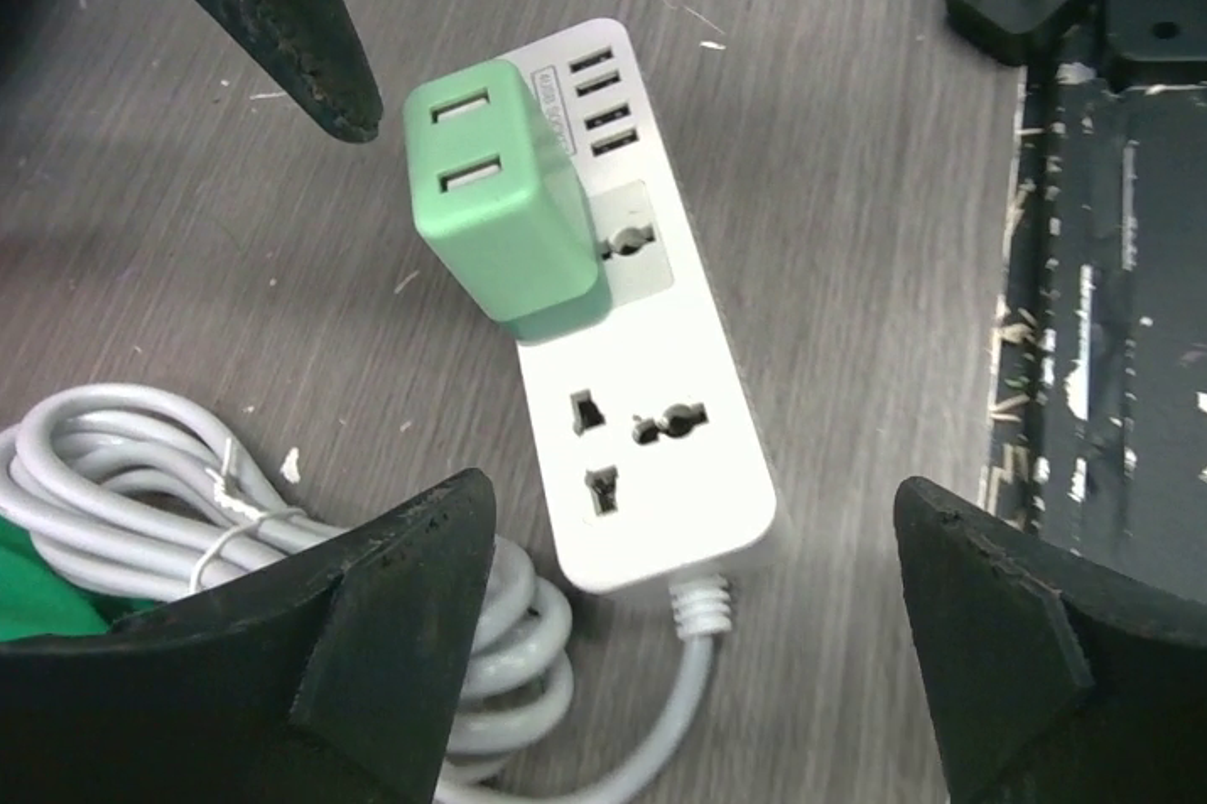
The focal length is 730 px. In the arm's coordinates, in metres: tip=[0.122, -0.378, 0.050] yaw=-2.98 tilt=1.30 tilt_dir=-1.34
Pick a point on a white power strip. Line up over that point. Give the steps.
White power strip: at (660, 492)
Going straight down, the gripper lands at: (698, 495)
Gap right in the image ≈ -0.008 m
Gap up in the image ≈ 0.001 m
Image right, in the arm's axes = (cos(yaw), sin(yaw)) = (cos(-2.98), sin(-2.98)) = (-0.987, -0.161)
Image up, in the arm's axes = (-sin(yaw), cos(yaw)) = (0.161, -0.987)
Move = gap right * image right + gap up * image up = -0.008 * (-0.987, -0.161) + 0.001 * (0.161, -0.987) = (0.008, 0.000) m
Goal = tip + move = (0.122, -0.378) + (0.008, 0.000) = (0.130, -0.378) m
Length of the move = sqrt(0.008^2 + 0.000^2) = 0.008 m
Lined up before moving (within 0.02 m)? 0.008 < 0.02, so yes
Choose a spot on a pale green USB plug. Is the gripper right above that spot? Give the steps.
Pale green USB plug: at (495, 191)
Going straight down, the gripper lands at: (698, 495)
Gap right in the image ≈ -0.027 m
Gap up in the image ≈ 0.045 m
Image right, in the arm's axes = (cos(yaw), sin(yaw)) = (cos(-2.98), sin(-2.98)) = (-0.987, -0.161)
Image up, in the arm's axes = (-sin(yaw), cos(yaw)) = (0.161, -0.987)
Move = gap right * image right + gap up * image up = -0.027 * (-0.987, -0.161) + 0.045 * (0.161, -0.987) = (0.034, -0.040) m
Goal = tip + move = (0.122, -0.378) + (0.034, -0.040) = (0.156, -0.418) m
Length of the move = sqrt(0.034^2 + (-0.040)^2) = 0.052 m
Lined up (within 0.02 m)? 0.052 >= 0.02, so no
